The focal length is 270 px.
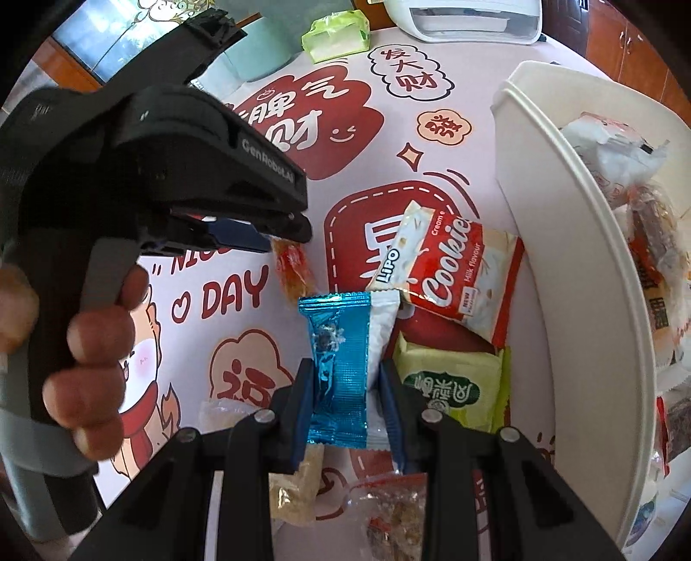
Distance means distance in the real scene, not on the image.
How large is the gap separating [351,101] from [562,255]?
0.260 m

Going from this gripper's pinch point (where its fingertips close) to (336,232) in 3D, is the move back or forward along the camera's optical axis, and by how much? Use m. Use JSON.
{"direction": "forward", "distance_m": 0.051}

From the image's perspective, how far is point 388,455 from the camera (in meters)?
0.127

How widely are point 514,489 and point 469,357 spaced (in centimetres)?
7.8

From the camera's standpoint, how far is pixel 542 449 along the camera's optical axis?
98mm

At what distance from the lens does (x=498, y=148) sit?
0.412 ft

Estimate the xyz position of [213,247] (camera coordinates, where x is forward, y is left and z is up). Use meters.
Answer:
(0.150, 0.084, 0.032)

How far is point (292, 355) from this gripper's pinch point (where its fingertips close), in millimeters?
48

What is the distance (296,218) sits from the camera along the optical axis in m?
0.144

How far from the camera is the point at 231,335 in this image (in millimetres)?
182

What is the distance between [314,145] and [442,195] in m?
0.134

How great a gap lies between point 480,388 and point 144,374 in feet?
0.951

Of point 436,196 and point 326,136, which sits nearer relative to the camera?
point 436,196

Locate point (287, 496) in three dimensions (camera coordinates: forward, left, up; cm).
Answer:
(11.0, 3.1, -10.7)

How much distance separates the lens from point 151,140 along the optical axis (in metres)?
0.041

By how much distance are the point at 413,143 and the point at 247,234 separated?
14.9 centimetres

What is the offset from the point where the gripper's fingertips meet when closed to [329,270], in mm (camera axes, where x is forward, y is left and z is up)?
(43, 12, 54)

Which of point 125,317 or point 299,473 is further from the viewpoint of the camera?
point 299,473

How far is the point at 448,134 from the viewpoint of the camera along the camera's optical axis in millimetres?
179

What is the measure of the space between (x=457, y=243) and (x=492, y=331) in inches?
2.03

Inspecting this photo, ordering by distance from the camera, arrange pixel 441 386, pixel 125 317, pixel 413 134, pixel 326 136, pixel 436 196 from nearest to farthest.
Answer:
pixel 125 317
pixel 441 386
pixel 436 196
pixel 413 134
pixel 326 136

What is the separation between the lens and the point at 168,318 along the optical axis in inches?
8.40

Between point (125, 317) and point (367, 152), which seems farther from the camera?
point (367, 152)

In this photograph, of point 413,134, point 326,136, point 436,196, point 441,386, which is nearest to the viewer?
point 441,386

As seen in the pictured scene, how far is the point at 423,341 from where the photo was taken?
14.1 centimetres

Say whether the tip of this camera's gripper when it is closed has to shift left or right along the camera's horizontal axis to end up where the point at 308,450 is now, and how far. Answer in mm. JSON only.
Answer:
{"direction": "left", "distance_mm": 21}

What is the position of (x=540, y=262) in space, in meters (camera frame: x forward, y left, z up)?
(0.113, -0.104, 0.019)
